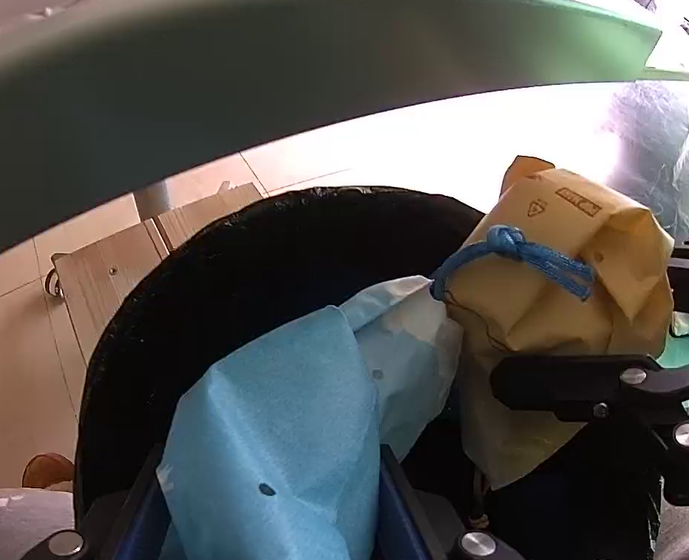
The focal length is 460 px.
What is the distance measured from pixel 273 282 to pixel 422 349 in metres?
0.090

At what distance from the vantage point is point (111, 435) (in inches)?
5.11

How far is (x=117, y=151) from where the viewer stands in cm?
6.6

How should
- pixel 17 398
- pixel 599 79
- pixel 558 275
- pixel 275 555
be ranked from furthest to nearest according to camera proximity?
pixel 17 398, pixel 599 79, pixel 558 275, pixel 275 555

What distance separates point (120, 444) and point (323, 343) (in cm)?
8.5

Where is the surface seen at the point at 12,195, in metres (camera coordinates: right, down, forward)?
(-0.052, -0.016, 0.058)

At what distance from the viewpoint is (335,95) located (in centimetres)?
8.7

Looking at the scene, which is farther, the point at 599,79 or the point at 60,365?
the point at 60,365

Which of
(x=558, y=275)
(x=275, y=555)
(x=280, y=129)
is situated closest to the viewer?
(x=275, y=555)

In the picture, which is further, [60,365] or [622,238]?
[60,365]

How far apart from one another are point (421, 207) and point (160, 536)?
167 mm

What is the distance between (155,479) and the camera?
8.5 cm

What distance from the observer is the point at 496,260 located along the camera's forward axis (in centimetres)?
12.6

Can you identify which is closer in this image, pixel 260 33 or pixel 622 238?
pixel 260 33

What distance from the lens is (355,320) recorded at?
4.59 inches

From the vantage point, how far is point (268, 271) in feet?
0.621

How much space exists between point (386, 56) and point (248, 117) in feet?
0.106

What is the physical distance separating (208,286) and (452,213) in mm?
111

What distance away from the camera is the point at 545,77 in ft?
0.414

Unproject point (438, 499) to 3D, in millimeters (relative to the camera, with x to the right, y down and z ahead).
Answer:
(22, 48, 91)

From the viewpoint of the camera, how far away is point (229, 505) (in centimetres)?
7.2

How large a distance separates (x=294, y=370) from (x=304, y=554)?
41 mm

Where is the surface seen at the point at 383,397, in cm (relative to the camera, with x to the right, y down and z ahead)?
(1.0, 2.9, 11.0)
